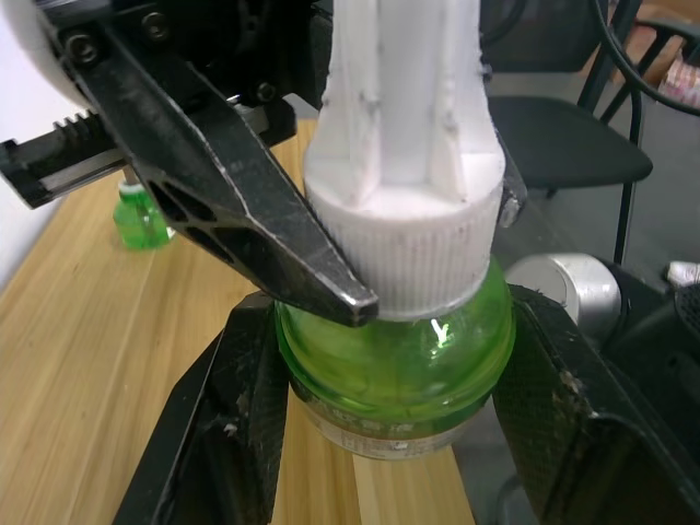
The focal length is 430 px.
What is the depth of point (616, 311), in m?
0.302
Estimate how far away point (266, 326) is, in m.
0.071
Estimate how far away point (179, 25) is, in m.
0.083
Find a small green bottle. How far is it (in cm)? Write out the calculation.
Location: (137, 218)
Opposite edges: (118, 191), (156, 248)
Apparent size = √((156 - 118)² + (248 - 191)²) = 69 px
Real size ≈ 5.2 cm
Distance = focal length · real size / apparent size = 430 · 5.2 / 69 = 32.4 cm
